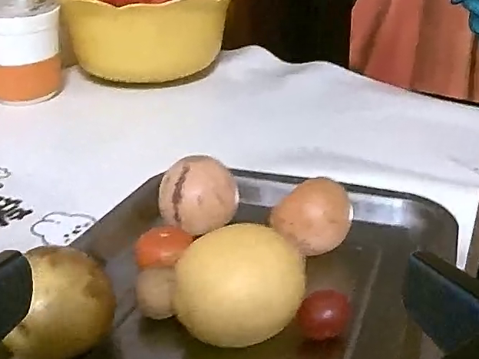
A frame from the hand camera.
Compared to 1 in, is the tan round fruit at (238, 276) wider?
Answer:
yes
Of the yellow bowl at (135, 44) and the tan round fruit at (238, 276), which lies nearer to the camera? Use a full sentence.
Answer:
Of the yellow bowl at (135, 44) and the tan round fruit at (238, 276), nearest the camera position is the tan round fruit.
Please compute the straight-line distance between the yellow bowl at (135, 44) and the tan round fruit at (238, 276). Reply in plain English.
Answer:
Straight-line distance, the yellow bowl at (135, 44) to the tan round fruit at (238, 276): 37.6 cm.
